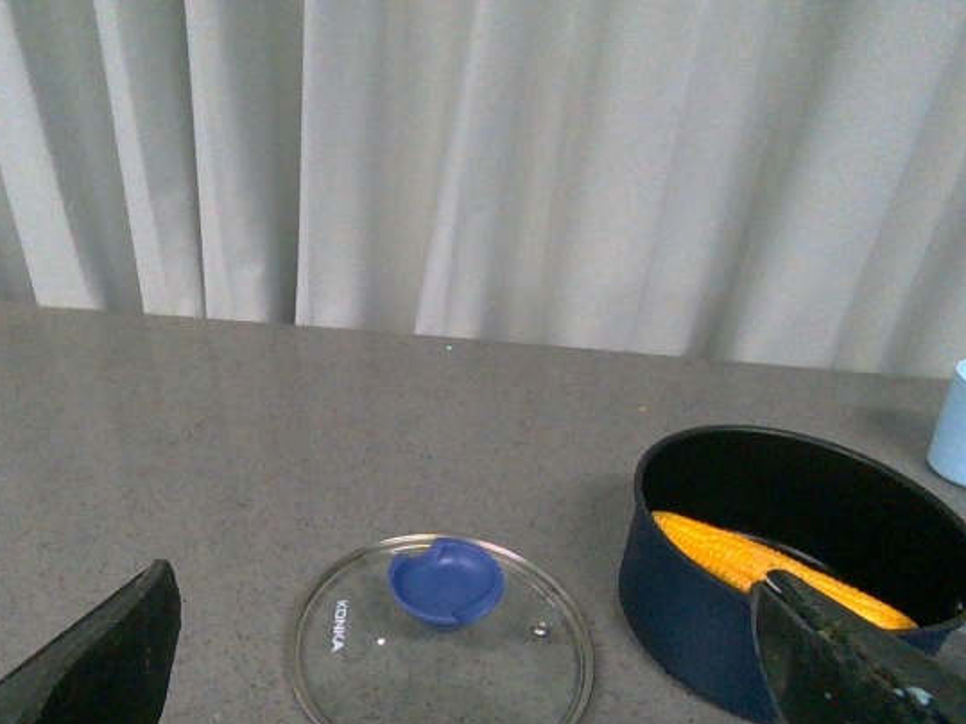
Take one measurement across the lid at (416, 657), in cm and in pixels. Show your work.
Actual size ≈ 16.7 cm
Edges: (289, 657), (592, 657)
Apparent size = 592 - 289 = 303 px
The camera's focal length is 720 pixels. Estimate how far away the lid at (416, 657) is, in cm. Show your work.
Depth = focal length * actual size / apparent size = 720 * 16.7 / 303 = 39.7 cm
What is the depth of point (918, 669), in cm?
7.7
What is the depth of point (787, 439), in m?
0.44
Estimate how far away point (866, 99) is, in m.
0.58
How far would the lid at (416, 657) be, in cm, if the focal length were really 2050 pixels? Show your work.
Depth = focal length * actual size / apparent size = 2050 * 16.7 / 303 = 113.0 cm
